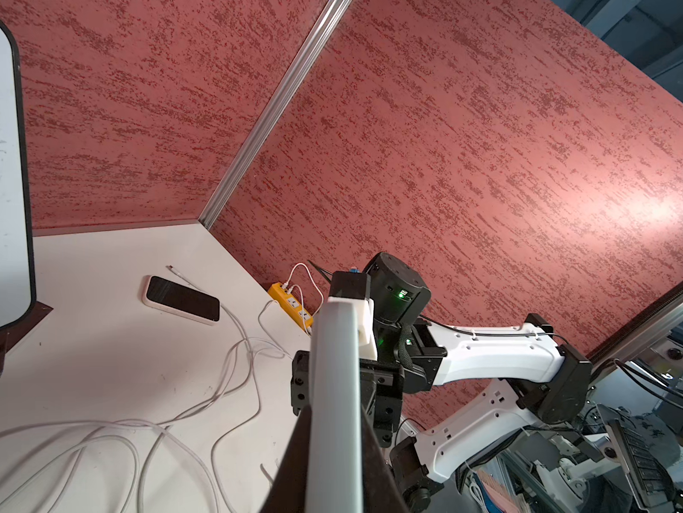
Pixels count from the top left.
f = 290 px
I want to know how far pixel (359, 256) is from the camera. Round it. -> I'd say 82 cm.
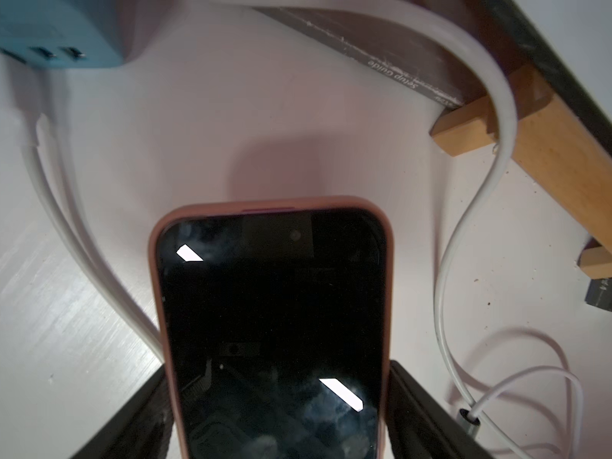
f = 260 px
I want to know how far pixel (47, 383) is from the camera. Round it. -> I'd say 11 cm.
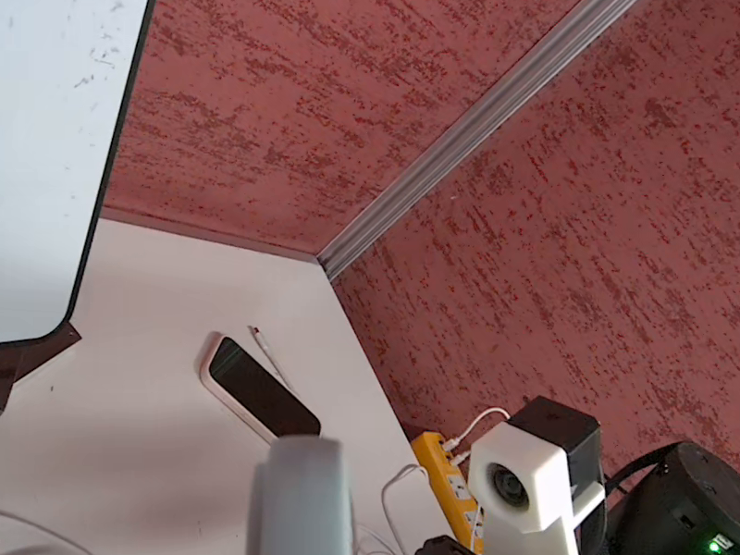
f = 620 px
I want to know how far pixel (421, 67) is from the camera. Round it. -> I'd say 76 cm.
